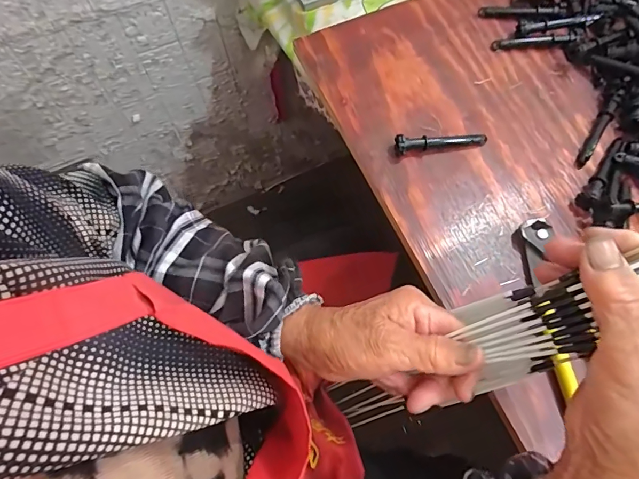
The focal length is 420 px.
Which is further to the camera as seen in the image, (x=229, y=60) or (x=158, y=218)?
(x=229, y=60)

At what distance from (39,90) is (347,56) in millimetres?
520

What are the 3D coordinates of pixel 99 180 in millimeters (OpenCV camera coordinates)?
(-174, -47, 329)

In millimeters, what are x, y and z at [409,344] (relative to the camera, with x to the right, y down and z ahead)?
(58, 68, 271)

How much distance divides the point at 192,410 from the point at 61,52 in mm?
660

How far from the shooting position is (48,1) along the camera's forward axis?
0.570 metres

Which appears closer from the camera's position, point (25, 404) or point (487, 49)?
point (25, 404)

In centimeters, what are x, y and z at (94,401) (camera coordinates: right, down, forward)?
(-9.4, 6.8, 17.5)

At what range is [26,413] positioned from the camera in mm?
150

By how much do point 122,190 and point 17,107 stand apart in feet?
1.776

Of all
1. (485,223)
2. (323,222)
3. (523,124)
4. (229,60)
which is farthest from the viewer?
(323,222)

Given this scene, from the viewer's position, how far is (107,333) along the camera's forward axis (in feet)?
0.654

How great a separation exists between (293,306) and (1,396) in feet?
0.616

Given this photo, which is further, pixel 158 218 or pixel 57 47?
pixel 57 47

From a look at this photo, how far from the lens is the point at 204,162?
101.6 centimetres

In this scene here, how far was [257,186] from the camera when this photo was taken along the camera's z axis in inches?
47.96

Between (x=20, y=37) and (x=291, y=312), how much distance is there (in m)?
0.600

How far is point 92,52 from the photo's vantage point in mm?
658

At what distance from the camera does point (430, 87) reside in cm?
47.0

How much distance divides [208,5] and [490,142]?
51.3 centimetres

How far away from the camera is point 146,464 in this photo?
186 millimetres

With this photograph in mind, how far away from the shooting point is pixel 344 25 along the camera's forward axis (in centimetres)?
51.3

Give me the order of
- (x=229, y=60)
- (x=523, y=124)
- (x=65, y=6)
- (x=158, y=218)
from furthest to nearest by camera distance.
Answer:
(x=229, y=60) → (x=65, y=6) → (x=523, y=124) → (x=158, y=218)
